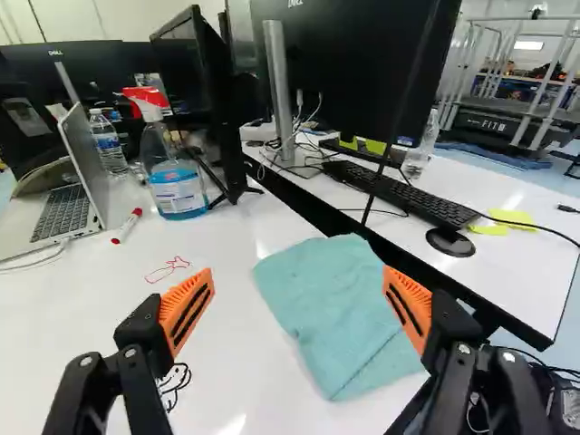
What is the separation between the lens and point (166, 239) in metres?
0.458

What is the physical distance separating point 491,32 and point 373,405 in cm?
532.8

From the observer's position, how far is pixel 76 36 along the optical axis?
9.857 feet

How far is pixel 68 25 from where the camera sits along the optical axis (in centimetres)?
292.3

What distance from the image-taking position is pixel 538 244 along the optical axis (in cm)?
44.4

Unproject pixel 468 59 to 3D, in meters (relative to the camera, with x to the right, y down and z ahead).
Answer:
(2.734, -2.692, 3.396)

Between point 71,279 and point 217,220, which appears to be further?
point 217,220

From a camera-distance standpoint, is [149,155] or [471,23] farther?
[471,23]

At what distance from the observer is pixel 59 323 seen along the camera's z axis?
0.985ft

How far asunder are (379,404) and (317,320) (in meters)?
0.109

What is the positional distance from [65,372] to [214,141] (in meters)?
0.420

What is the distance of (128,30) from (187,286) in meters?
5.154

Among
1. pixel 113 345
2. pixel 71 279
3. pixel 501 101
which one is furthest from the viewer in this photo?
pixel 501 101

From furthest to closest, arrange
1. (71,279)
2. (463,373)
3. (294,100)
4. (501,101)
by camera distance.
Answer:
(501,101) → (294,100) → (71,279) → (463,373)

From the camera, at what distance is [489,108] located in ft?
9.276

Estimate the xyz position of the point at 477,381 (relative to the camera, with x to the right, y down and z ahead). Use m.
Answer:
(0.086, 0.075, 0.101)

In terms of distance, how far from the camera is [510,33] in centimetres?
314.1

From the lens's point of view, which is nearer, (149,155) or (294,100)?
(149,155)

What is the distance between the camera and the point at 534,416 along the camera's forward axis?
2.97 inches

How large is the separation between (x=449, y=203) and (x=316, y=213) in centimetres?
33.4

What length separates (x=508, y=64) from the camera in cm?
343.1

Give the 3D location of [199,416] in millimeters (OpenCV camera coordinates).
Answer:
(-104, 201, 225)

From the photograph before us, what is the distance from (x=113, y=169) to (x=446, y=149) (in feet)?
12.832
